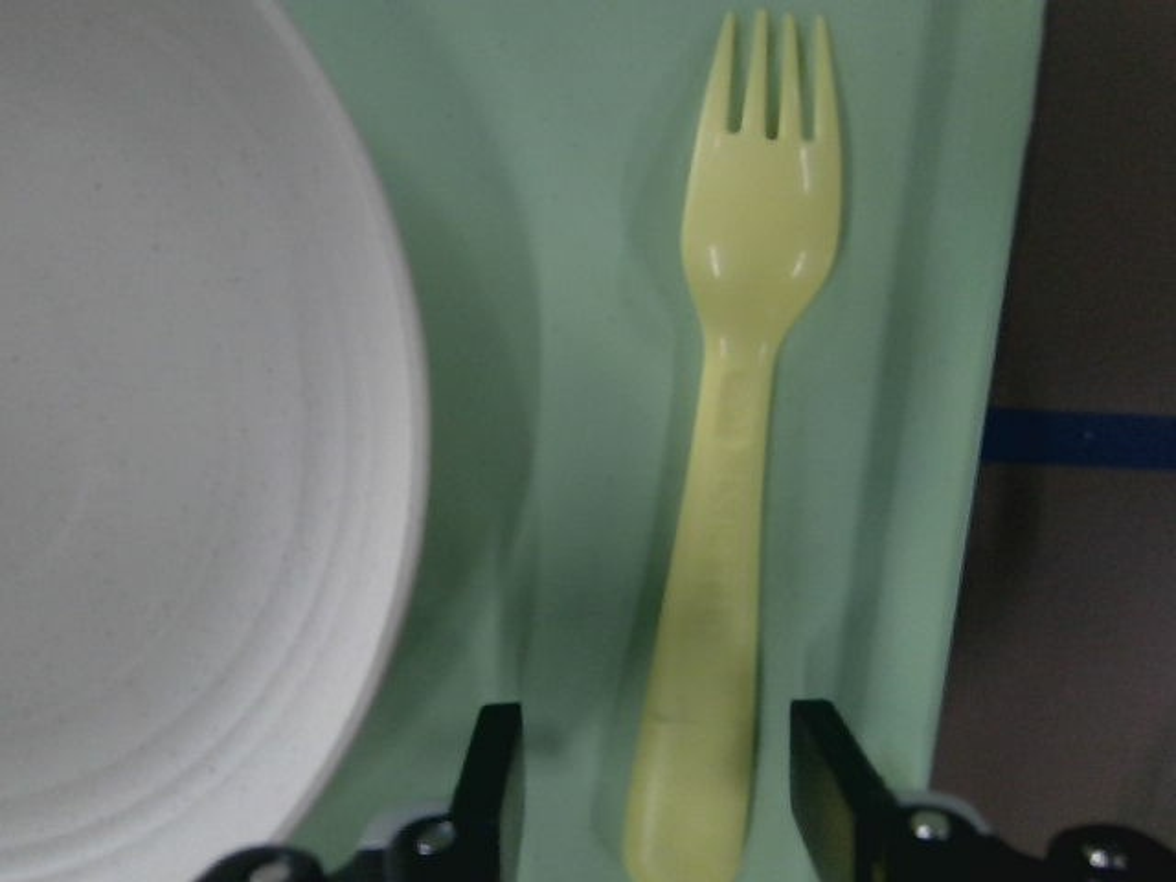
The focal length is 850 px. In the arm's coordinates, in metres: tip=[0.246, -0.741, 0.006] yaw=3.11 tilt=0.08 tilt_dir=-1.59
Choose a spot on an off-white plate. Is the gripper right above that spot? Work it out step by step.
Off-white plate: pixel (214, 366)
Spot straight below the gripper: (655, 751)
Offset right in the image: about -0.078 m
Offset up in the image: about 0.074 m
Image right, in the arm's axes = (cos(yaw), sin(yaw)) = (cos(3.11), sin(3.11)) = (-1.000, 0.032)
Image up, in the arm's axes = (-sin(yaw), cos(yaw)) = (-0.032, -1.000)
Move = offset right * image right + offset up * image up = -0.078 * (-1.000, 0.032) + 0.074 * (-0.032, -1.000) = (0.076, -0.076) m
Target = tip + move = (0.246, -0.741) + (0.076, -0.076) = (0.322, -0.817) m
Length of the move = sqrt(0.076^2 + (-0.076)^2) = 0.107 m
Lined up (within 0.02 m)? 0.107 >= 0.02, so no
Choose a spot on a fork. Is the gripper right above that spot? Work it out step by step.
Fork: pixel (761, 225)
Spot straight below the gripper: (655, 751)
Offset right in the image: about 0.021 m
Offset up in the image: about 0.096 m
Image right, in the arm's axes = (cos(yaw), sin(yaw)) = (cos(3.11), sin(3.11)) = (-1.000, 0.032)
Image up, in the arm's axes = (-sin(yaw), cos(yaw)) = (-0.032, -1.000)
Move = offset right * image right + offset up * image up = 0.021 * (-1.000, 0.032) + 0.096 * (-0.032, -1.000) = (-0.024, -0.095) m
Target = tip + move = (0.246, -0.741) + (-0.024, -0.095) = (0.222, -0.836) m
Length of the move = sqrt((-0.024)^2 + (-0.095)^2) = 0.098 m
Lined up (within 0.02 m)? 0.098 >= 0.02, so no
